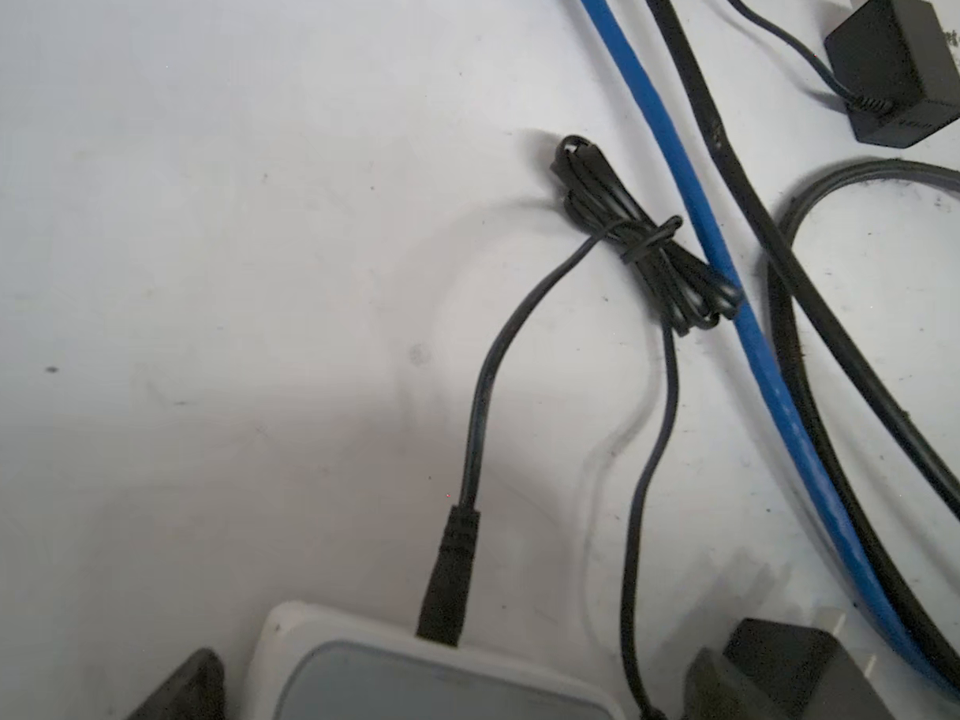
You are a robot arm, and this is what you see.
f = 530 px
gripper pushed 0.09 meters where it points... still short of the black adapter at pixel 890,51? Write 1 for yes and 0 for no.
1
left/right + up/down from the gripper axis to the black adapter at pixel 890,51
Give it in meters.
0.173 meters right, 0.098 meters up
